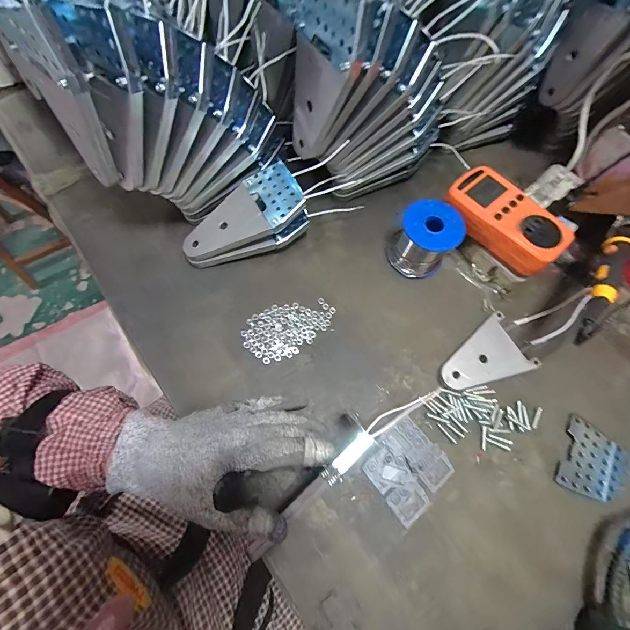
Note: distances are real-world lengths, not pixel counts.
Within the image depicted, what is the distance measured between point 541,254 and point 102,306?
1271 millimetres

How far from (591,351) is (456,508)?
8.96 inches

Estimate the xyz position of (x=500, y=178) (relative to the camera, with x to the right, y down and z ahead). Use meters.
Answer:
(0.206, -0.151, 0.357)

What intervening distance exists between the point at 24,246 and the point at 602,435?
168.5cm

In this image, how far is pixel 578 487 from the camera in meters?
0.30

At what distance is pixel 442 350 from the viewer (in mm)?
344

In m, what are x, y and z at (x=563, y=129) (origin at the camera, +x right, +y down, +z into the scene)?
(0.338, -0.252, 0.437)

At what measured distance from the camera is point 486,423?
1.043 ft

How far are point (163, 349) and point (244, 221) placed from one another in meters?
0.16

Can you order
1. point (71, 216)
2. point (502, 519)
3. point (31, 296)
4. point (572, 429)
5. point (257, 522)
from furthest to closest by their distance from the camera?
point (31, 296), point (71, 216), point (572, 429), point (502, 519), point (257, 522)

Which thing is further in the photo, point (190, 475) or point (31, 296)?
point (31, 296)

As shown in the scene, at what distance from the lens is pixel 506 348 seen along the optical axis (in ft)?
1.12

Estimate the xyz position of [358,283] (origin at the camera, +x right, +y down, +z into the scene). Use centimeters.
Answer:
(5.0, -3.6, 37.0)

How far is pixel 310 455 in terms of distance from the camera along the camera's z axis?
23.0 centimetres

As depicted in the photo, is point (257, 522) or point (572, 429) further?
point (572, 429)

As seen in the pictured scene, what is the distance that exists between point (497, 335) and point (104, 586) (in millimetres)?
404

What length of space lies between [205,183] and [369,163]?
0.18 meters

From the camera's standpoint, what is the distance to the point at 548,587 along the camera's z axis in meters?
0.27

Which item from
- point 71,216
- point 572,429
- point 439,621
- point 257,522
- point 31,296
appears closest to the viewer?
point 257,522

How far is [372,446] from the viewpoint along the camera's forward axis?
0.999 feet

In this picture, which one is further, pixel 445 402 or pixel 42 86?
pixel 445 402

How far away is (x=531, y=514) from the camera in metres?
0.29

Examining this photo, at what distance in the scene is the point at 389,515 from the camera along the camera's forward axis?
0.29 m
